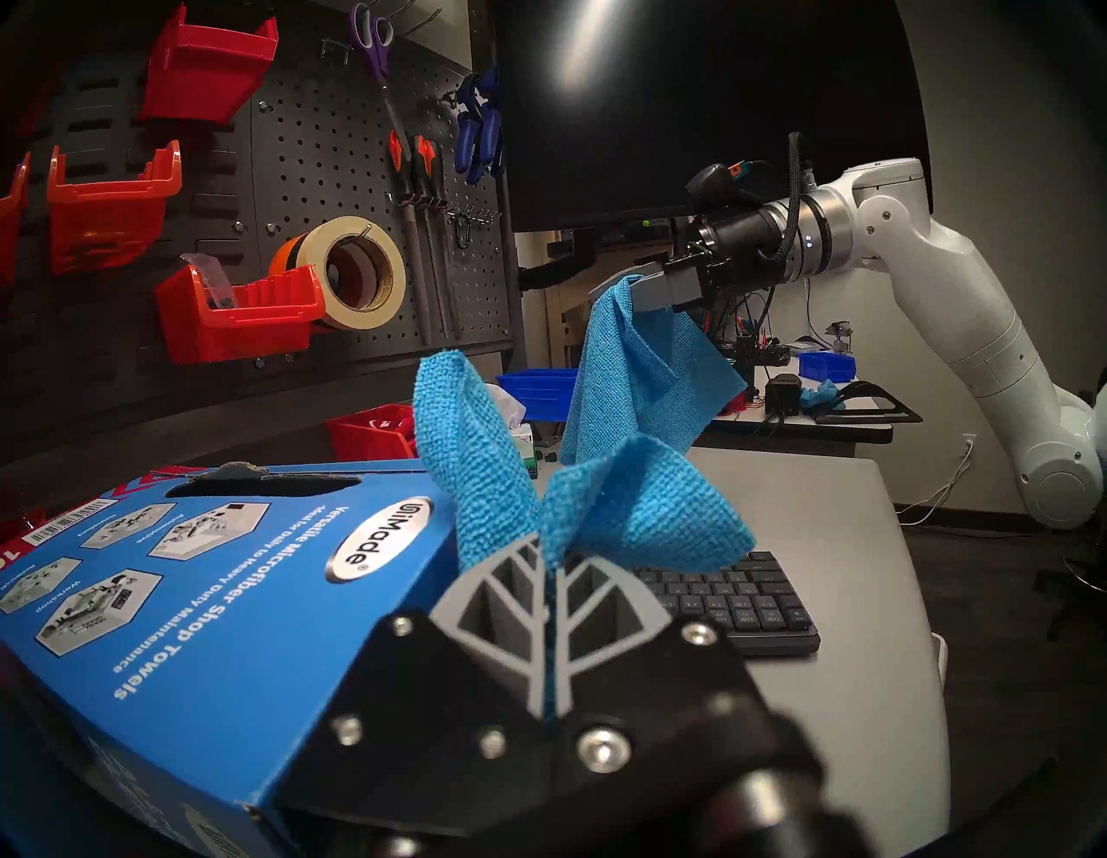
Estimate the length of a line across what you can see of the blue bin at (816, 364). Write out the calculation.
Physical span ~ 17.3 cm
Edges: (799, 364), (855, 369)
Span in the image = sqrt((855 - 799)**2 + (369 - 364)**2) = 56 px
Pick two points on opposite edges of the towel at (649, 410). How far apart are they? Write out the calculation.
Physical span ~ 13.1 cm
Edges: (583, 349), (689, 447)
Span in the image = sqrt((689 - 583)**2 + (447 - 349)**2) = 144 px
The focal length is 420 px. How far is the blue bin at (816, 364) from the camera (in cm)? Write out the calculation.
Depth = focal length * physical span / span in the image = 420 * 17.3 / 56 = 129.8 cm
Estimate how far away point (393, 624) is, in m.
0.08
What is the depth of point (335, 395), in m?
0.53
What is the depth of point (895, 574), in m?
0.35
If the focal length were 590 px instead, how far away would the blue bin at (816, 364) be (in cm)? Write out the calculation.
Depth = focal length * physical span / span in the image = 590 * 17.3 / 56 = 182.3 cm
